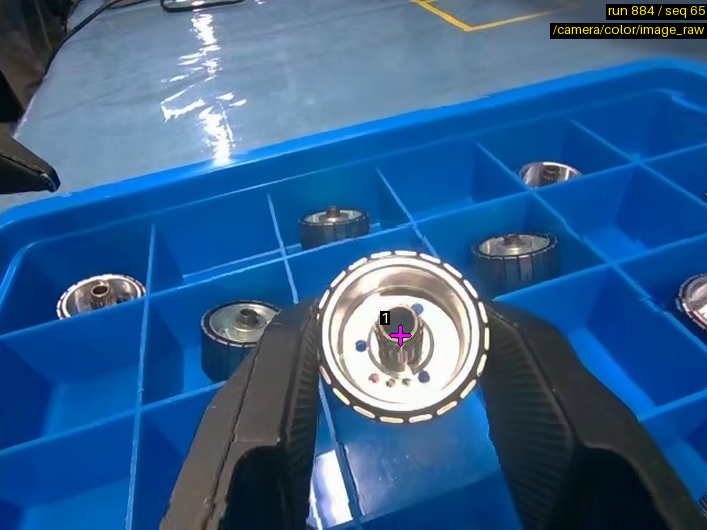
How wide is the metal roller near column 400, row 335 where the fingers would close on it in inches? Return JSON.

{"result_in": 1.3}

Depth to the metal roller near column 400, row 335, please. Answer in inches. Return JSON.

{"result_in": 3.4}

